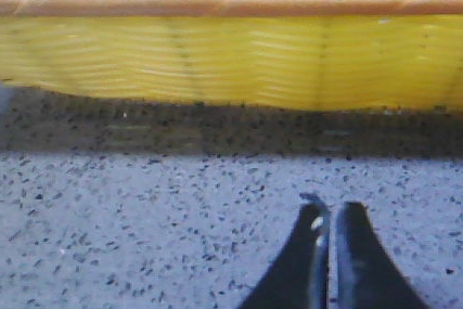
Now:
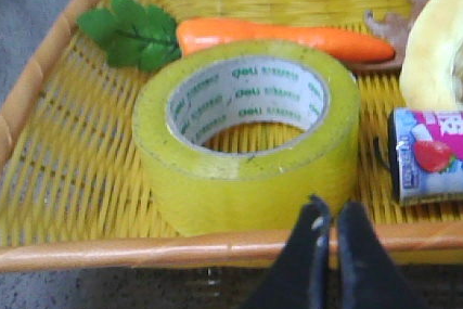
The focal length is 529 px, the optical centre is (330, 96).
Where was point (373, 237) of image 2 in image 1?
on the gripper
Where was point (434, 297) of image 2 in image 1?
[411, 144]
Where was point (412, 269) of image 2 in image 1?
[386, 118]
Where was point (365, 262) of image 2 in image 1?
on the gripper
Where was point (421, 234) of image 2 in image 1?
out of view
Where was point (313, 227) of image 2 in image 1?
on the gripper
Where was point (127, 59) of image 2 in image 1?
out of view
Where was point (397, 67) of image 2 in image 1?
out of view
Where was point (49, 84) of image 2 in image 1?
out of view
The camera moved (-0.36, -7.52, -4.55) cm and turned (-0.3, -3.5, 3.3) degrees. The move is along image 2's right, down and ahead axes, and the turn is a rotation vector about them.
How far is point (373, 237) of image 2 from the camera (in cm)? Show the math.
Same point in image 1: it moves with the camera, so can't triangulate
Estimated depth ≈ 9.4 cm
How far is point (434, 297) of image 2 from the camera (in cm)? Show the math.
Same point in image 1: (411, 144)
Lens distortion: small
With the camera's turn undone = (411, 144) rotated by (0.3, 3.5, -3.3) degrees = (447, 136)
Parallax in y = 136 - 297 = -161 px
Pixels from centre = 136 - 96 = 40 px
Depth = (focal length * move down - pixels from centre * move ahead) / parallax = (529 * (-7.52) - 40 * (-4.55)) / (-161) = (-3978.08 - (-182)) / (-161) = -3796.08 / (-161) = 23.6 cm
